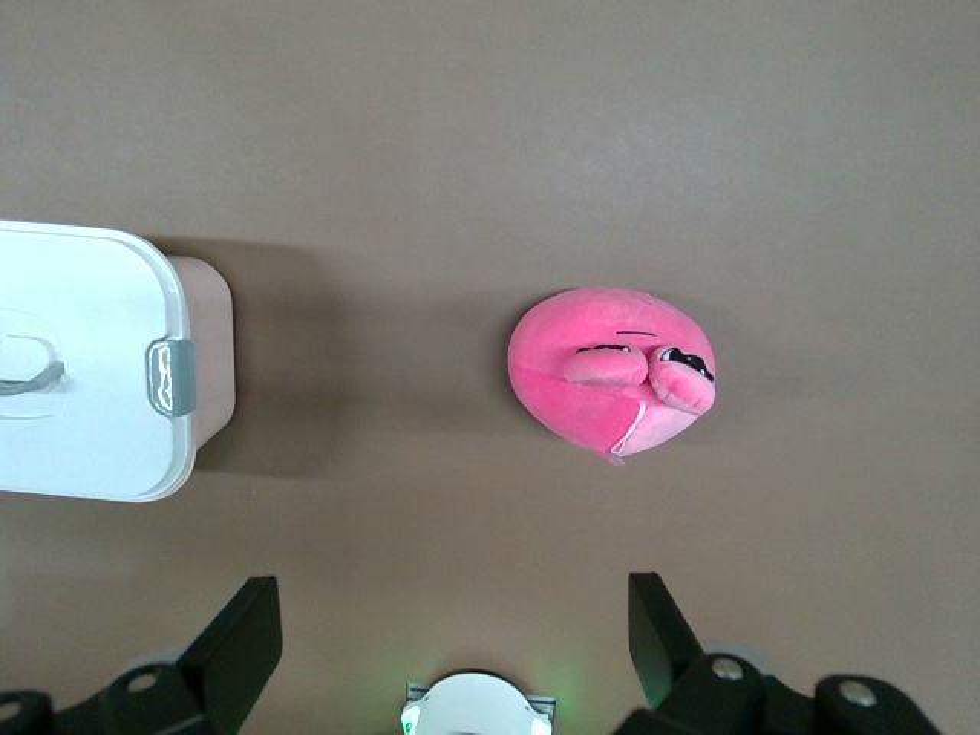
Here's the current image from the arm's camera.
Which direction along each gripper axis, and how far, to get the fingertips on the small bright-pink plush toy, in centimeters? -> Right by 10 cm, up by 3 cm, forward by 27 cm.
